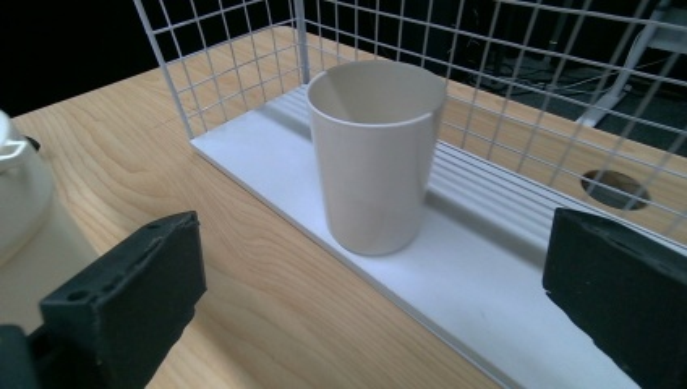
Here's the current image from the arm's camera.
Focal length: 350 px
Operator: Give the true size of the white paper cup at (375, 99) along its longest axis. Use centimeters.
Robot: around 11.6 centimeters
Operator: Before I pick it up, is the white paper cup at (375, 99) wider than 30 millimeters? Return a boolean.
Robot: true
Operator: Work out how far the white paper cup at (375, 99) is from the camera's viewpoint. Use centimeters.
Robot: around 21.9 centimeters
